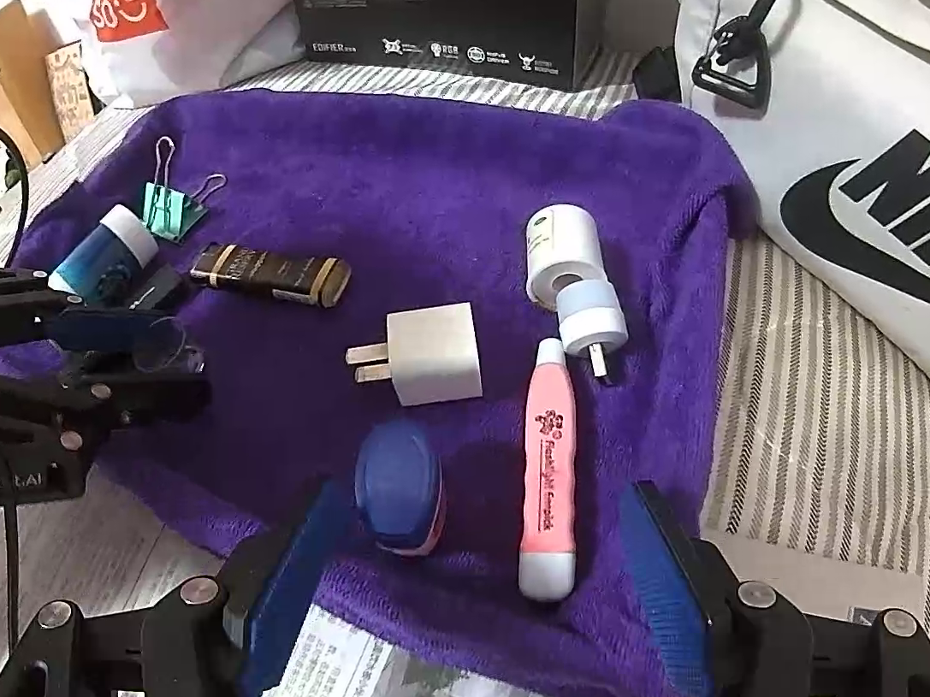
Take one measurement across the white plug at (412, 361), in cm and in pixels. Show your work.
Real size ≈ 3.1 cm
Opposite edges: (405, 311), (419, 405)
Size in the image = √((419 - 405)² + (405 - 311)²) = 95 px
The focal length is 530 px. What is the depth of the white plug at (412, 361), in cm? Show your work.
Distance from the camera = focal length × real size / size in the image = 530 × 3.1 / 95 = 17.3 cm
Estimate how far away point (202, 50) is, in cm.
30.4
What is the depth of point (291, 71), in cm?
35.1
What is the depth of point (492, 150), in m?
0.233
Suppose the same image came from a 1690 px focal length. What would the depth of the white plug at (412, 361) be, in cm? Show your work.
Distance from the camera = focal length × real size / size in the image = 1690 × 3.1 / 95 = 55.1 cm
